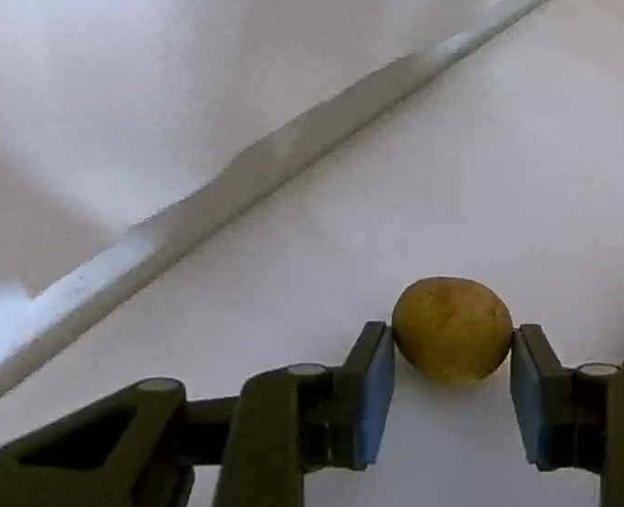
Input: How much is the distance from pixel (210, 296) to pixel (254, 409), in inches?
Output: 3.6 inches
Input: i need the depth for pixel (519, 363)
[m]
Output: 0.129 meters
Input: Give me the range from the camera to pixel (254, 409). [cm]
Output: 9.5 centimeters
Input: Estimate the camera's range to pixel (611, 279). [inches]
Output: 8.1 inches
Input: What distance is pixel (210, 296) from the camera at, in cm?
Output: 18.4 centimeters
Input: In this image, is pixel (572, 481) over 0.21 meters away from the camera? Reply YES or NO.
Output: NO
